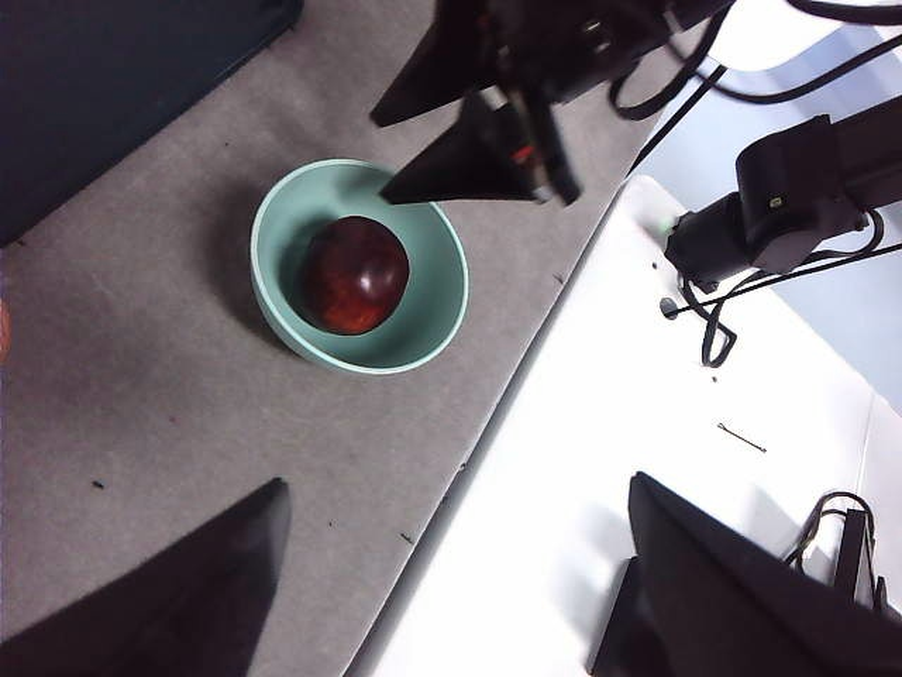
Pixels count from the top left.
Q1. Looking at the dark maroon plum, how wide is it?
A1. ~5.5 cm

